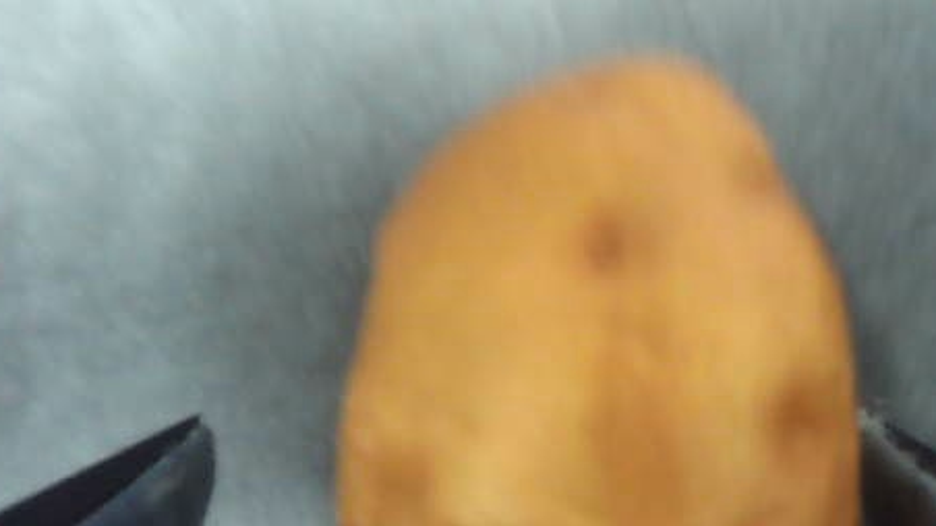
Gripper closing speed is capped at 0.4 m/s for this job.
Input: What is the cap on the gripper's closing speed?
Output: 0.4 m/s
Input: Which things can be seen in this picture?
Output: A potato-like object, two dark gripper tips, a grey surface
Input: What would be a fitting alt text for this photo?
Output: A blurry close-up of an orange-tan, potato-like object on a grey surface, with dark gripper tips at the edges.
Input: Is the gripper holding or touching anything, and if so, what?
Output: Not clearly; the right tip is beside the potato-like object and may be touching it
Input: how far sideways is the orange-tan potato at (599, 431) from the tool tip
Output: Approximately 0.5 centimetres right.
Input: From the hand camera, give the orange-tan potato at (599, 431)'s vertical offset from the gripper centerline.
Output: The orange-tan potato at (599, 431) is 2.4 centimetres up.
